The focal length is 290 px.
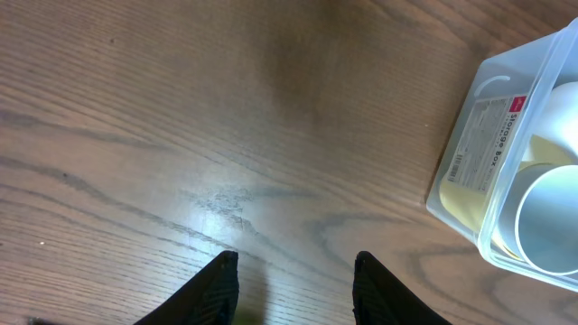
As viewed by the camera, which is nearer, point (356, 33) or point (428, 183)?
point (356, 33)

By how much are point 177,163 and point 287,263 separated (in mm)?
147

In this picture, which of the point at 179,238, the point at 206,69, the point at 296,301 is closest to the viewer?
the point at 206,69

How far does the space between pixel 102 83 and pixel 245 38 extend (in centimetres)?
13.3

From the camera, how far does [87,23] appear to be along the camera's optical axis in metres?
0.25

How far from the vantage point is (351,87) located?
0.28 meters

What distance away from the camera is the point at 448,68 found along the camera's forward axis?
11.26 inches

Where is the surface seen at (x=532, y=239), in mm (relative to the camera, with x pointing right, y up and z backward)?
(167, -52, -201)

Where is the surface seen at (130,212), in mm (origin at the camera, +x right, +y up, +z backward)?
(-152, -45, -278)

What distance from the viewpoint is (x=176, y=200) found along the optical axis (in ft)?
0.92

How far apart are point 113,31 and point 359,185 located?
266 mm

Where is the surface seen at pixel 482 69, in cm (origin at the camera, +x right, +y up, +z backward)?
(18.3, 9.1, -27.7)

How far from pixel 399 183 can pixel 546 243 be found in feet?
0.41

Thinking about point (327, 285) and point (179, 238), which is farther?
point (327, 285)

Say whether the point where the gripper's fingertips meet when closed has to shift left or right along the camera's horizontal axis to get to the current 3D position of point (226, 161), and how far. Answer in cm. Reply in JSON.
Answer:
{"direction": "left", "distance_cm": 6.0}

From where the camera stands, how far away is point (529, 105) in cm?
18.3

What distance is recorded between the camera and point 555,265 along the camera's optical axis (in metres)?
0.18

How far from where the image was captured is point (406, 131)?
292 millimetres

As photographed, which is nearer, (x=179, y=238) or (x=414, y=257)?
(x=179, y=238)

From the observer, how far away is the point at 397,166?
296 mm

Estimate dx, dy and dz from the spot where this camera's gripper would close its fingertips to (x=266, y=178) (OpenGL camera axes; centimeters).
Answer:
(-2.2, 2.1, -19.0)

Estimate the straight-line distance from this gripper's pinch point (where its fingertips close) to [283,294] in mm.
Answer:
232

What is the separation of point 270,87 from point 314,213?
0.13 m

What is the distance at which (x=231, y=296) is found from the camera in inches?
3.51

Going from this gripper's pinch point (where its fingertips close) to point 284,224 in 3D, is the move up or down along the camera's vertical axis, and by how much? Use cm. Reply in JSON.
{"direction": "down", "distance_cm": 2.5}

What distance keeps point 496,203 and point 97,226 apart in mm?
331

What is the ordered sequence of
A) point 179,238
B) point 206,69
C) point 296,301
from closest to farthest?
point 206,69
point 179,238
point 296,301
